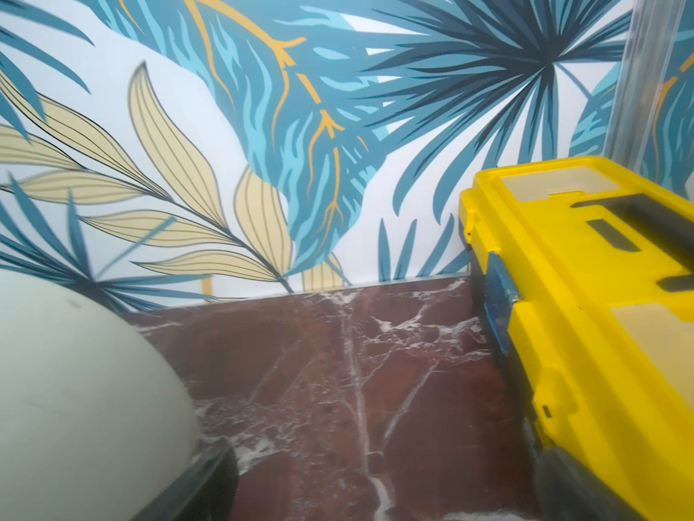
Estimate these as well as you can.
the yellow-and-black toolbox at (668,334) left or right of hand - right
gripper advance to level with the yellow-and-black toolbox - 2.8 inches
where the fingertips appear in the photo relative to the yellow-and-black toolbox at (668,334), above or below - below
